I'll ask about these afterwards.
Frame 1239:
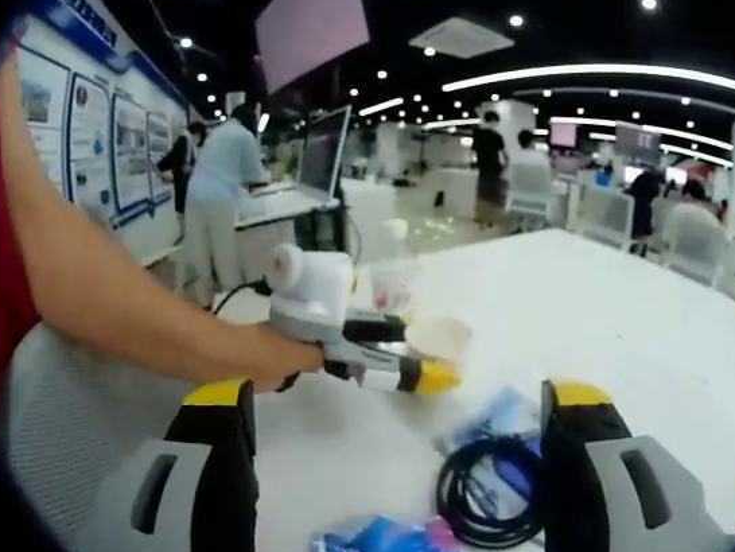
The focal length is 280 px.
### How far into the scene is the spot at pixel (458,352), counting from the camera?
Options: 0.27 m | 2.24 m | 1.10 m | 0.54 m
0.27 m

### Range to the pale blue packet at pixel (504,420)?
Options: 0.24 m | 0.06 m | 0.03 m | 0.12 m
0.24 m

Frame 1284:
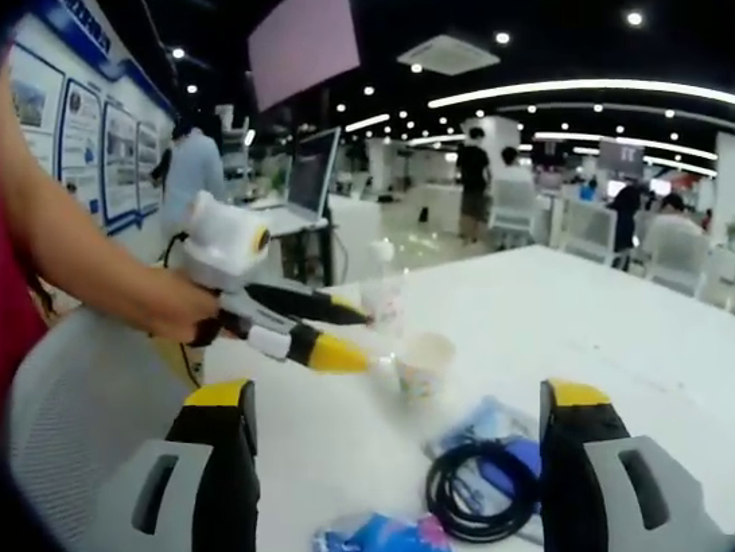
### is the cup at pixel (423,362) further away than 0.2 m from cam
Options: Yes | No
Yes

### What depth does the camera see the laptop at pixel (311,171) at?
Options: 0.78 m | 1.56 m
0.78 m

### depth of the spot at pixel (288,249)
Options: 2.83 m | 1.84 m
1.84 m

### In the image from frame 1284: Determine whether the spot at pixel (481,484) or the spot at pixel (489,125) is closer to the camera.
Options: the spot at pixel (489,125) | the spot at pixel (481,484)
the spot at pixel (481,484)

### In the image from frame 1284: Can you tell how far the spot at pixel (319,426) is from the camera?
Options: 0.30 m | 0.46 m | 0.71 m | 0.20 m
0.30 m

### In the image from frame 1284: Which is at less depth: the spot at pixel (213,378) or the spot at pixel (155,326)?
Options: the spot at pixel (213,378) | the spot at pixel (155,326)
the spot at pixel (155,326)

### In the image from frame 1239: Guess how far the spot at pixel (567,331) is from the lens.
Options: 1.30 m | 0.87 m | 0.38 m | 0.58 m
0.38 m

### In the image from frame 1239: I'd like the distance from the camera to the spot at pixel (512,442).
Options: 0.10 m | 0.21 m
0.21 m

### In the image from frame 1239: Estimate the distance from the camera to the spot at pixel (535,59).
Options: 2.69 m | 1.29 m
2.69 m

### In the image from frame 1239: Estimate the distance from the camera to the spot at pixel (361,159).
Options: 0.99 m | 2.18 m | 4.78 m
4.78 m

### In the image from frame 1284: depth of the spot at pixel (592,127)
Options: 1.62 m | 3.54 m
3.54 m

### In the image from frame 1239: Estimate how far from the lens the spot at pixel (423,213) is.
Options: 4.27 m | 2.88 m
4.27 m

